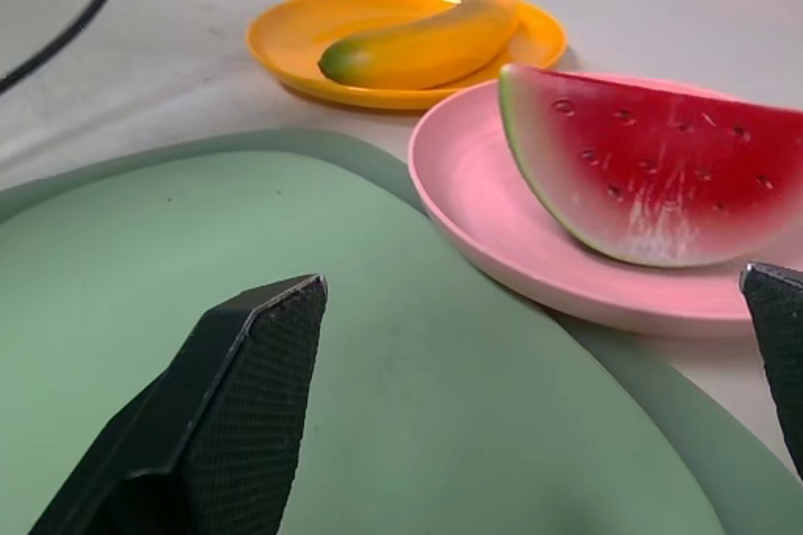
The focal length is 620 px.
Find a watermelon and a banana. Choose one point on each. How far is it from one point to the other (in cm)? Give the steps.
Watermelon: at (659, 176), depth ≈ 23.4 cm
Banana: at (432, 50), depth ≈ 34.8 cm
Difference in the image plane ≈ 12.7 cm
Depth difference = 34.8 − 23.4 = 11.4 cm
Distance = √(difference in the image plane² + depth difference²) = √(12.7² + 11.4²) = 17.1 cm
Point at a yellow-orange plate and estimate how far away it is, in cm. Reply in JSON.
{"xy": [289, 35], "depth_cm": 41.4}
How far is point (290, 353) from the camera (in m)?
0.087
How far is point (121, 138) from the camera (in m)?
0.322
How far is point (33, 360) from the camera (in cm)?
20.0
